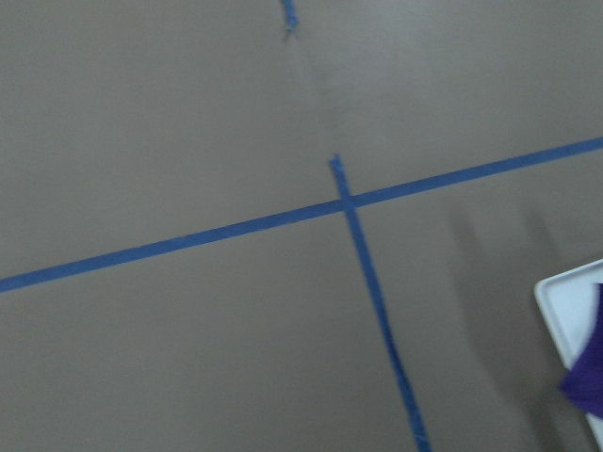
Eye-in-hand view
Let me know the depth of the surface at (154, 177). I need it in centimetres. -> That's 34.8 cm.
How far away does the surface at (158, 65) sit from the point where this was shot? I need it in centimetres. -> Close to 36.5 cm.
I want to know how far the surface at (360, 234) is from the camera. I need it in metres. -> That's 0.348 m.
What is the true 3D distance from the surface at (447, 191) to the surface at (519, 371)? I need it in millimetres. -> Somewhere around 149 mm.
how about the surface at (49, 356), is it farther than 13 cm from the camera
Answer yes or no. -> Yes.
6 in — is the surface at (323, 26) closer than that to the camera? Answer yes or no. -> No.
